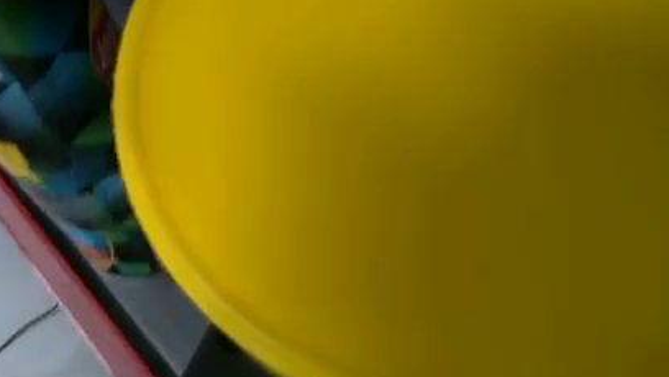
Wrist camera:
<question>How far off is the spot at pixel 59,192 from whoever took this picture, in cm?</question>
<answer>roughly 21.9 centimetres</answer>
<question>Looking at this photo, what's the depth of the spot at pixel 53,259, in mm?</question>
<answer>roughly 328 millimetres</answer>
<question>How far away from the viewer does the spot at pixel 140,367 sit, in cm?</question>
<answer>roughly 29.5 centimetres</answer>
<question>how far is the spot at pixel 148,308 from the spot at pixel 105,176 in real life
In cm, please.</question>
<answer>roughly 11.5 centimetres</answer>
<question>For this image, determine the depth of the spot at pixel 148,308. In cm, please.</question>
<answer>roughly 31.0 centimetres</answer>
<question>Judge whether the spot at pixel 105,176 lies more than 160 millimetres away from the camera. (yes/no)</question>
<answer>yes</answer>
